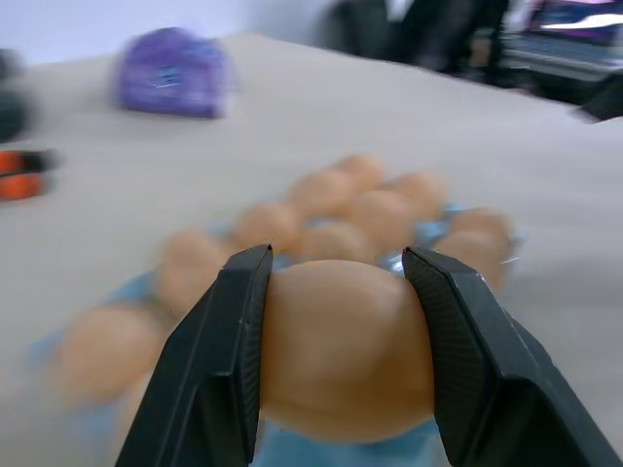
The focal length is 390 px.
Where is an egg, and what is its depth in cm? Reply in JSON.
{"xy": [347, 367], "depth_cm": 7.5}
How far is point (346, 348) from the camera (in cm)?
7.6
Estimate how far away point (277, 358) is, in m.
0.078
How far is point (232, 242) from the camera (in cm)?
21.8
